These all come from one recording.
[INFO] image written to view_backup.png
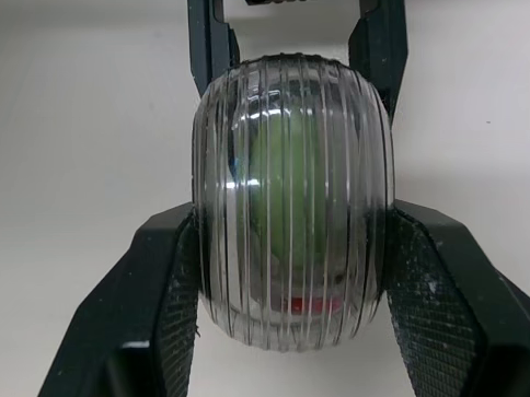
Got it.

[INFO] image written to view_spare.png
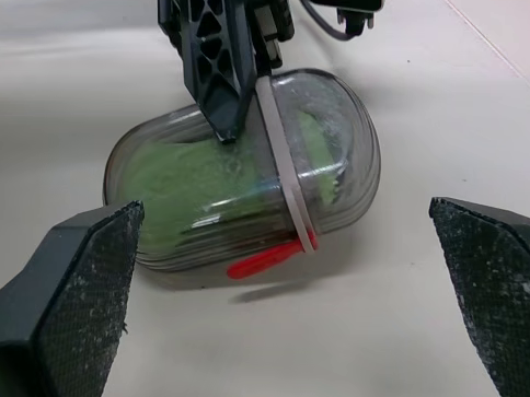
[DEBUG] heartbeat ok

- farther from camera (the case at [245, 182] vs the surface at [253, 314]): The surface at [253, 314]
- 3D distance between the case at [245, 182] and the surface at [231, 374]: 2.9 in
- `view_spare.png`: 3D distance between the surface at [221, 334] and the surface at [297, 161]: 3.1 in
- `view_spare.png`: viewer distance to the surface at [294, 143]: 6.6 in
